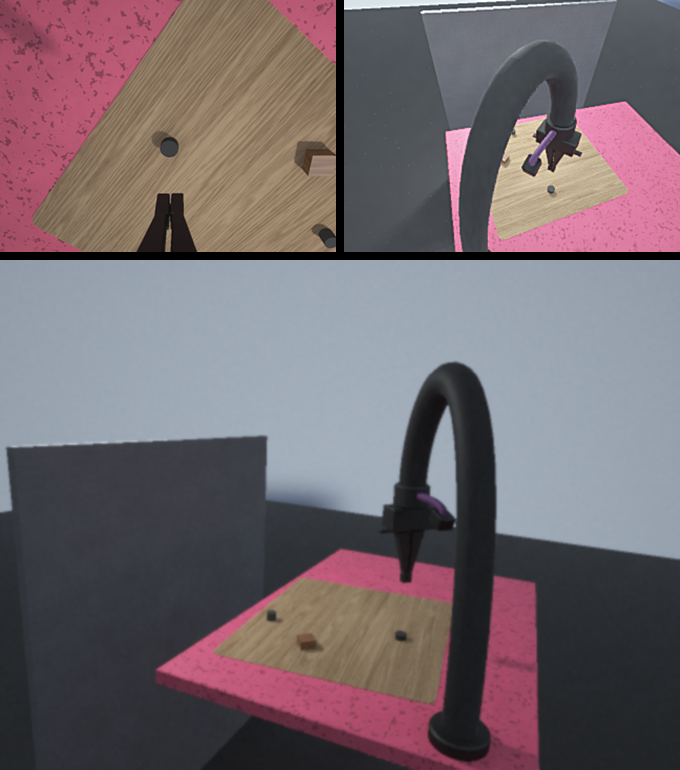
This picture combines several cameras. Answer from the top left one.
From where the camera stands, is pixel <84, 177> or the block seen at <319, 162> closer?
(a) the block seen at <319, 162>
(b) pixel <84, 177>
(a) the block seen at <319, 162>
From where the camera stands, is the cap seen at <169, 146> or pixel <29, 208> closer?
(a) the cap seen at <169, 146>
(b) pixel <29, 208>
(a) the cap seen at <169, 146>
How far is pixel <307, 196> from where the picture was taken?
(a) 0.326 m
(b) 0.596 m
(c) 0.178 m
(a) 0.326 m
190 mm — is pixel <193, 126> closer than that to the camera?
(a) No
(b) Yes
(a) No
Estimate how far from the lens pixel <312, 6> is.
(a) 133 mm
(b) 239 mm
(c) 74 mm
(b) 239 mm
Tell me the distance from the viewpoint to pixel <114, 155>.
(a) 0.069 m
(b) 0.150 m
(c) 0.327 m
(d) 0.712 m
(c) 0.327 m
